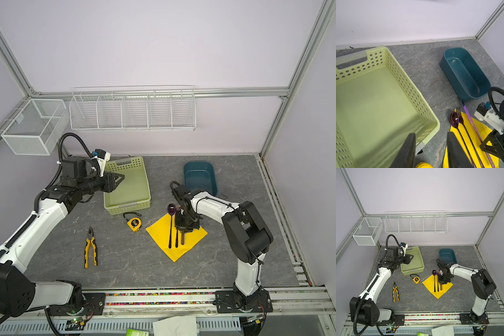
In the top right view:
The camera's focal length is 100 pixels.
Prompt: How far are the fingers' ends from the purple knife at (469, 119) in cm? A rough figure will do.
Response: Around 37 cm

